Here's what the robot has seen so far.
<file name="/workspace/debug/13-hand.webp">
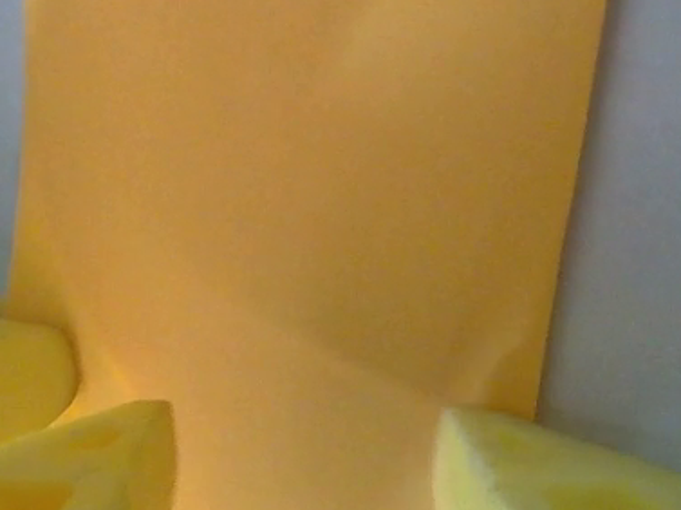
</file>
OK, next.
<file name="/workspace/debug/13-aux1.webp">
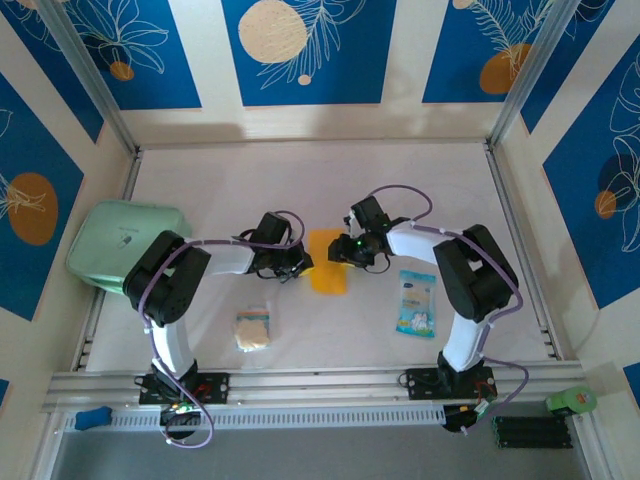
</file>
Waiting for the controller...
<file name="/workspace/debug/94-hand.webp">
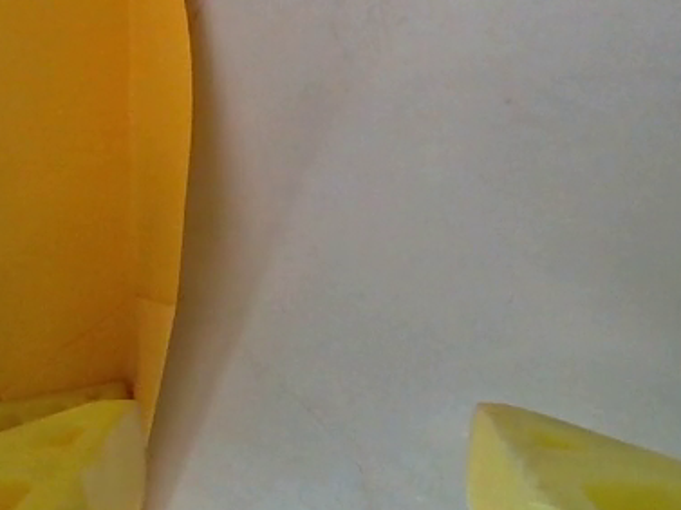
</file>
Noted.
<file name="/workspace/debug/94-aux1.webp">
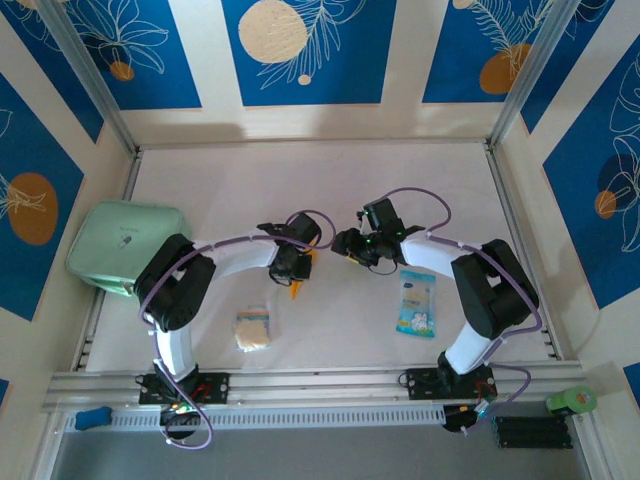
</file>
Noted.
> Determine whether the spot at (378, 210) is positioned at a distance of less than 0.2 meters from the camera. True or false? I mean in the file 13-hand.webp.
true
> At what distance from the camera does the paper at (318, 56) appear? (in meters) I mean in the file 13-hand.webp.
0.095
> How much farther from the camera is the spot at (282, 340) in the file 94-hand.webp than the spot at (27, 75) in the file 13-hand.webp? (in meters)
0.037
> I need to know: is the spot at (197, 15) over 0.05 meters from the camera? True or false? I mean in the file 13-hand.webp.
true
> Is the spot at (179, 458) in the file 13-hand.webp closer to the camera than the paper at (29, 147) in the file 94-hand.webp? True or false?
true
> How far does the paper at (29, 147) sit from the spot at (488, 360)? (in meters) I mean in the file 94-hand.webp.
0.117
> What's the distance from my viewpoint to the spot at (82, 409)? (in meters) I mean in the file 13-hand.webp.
0.147
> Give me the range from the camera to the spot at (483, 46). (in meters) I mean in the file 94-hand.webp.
0.117
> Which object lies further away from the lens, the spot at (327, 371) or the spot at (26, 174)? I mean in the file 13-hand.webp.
spot at (26, 174)
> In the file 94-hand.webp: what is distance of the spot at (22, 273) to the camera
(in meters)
0.176
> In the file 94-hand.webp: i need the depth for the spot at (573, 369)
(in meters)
0.122
